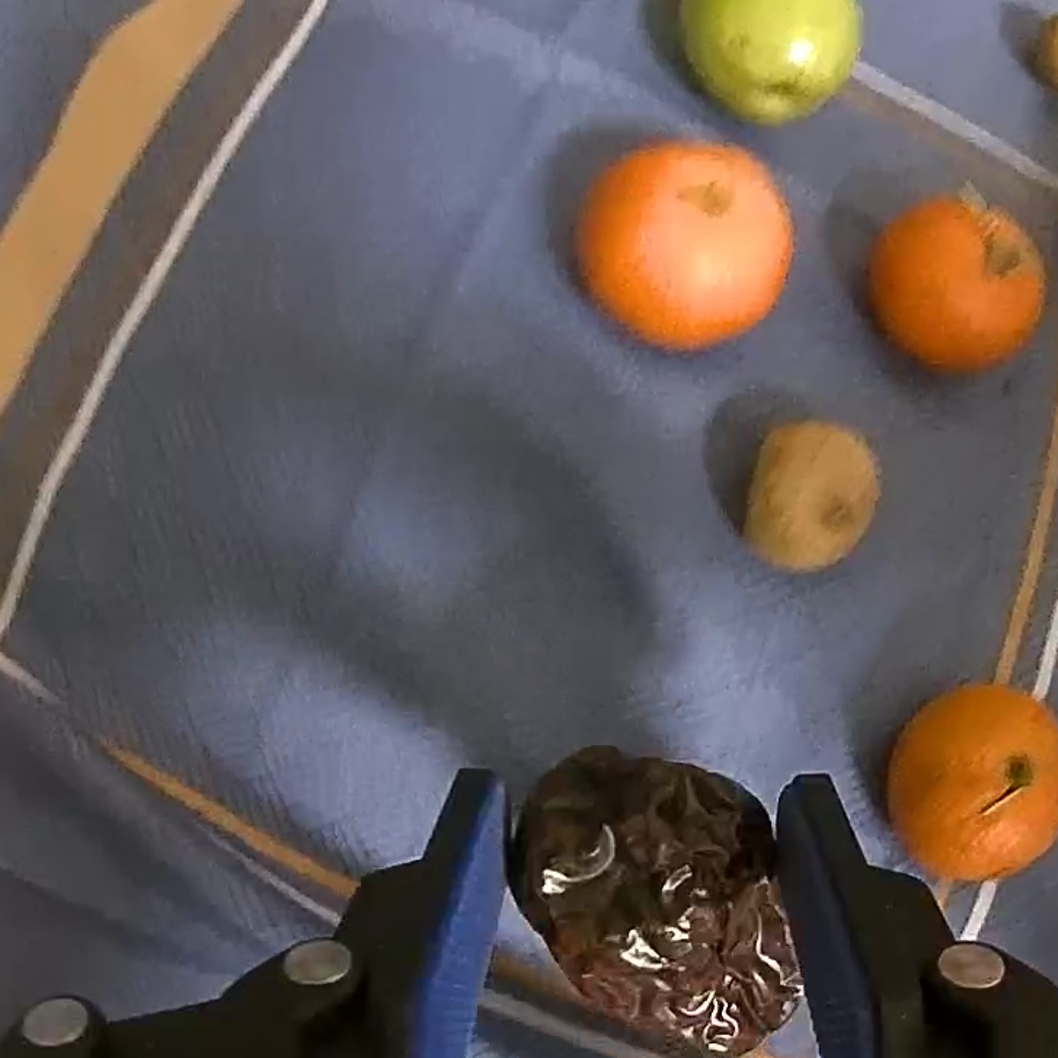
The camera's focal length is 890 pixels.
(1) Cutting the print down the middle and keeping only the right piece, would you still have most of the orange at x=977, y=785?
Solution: yes
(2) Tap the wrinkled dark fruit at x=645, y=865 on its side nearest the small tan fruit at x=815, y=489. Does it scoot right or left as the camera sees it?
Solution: left
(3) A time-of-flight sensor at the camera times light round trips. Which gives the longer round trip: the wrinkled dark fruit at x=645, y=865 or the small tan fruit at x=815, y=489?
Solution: the small tan fruit
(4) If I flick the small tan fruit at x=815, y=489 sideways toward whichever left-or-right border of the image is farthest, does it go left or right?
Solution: left
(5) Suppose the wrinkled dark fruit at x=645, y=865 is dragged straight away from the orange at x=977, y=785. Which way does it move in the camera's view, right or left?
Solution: left
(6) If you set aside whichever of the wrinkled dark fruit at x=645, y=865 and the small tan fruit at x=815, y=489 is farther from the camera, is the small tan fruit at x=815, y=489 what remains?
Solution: no
